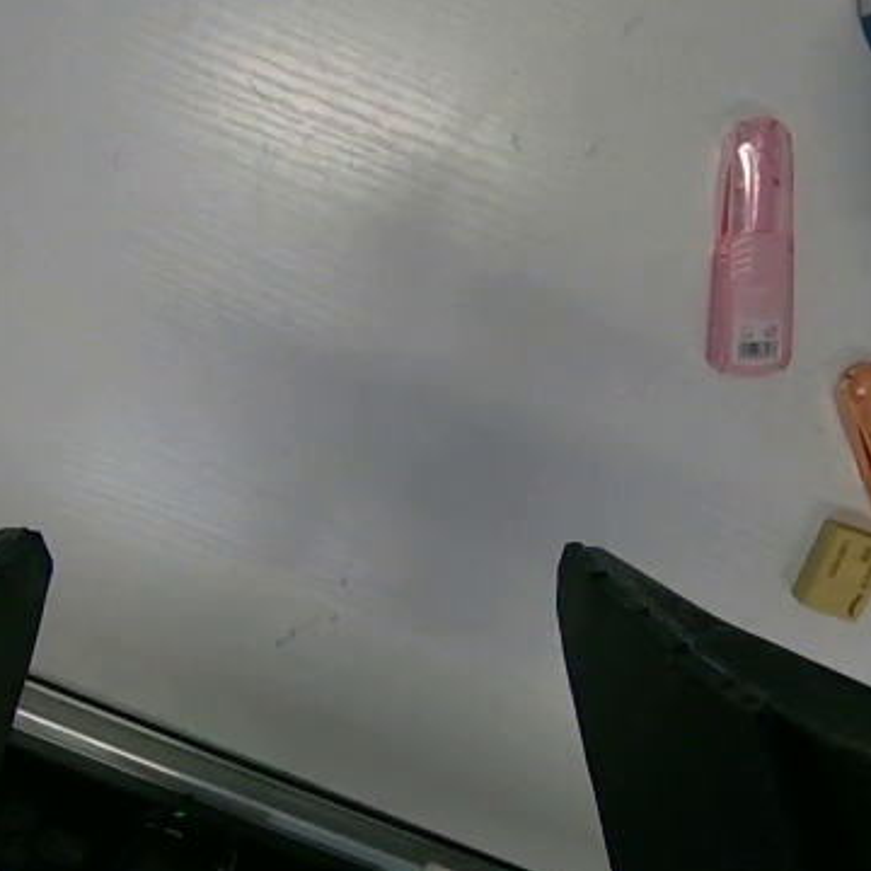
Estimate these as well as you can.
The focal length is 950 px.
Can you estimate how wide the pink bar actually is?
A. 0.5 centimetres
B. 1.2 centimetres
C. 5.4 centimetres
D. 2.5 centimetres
D.
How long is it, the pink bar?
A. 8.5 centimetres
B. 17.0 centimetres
A.
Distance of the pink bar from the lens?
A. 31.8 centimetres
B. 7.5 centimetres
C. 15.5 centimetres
A.
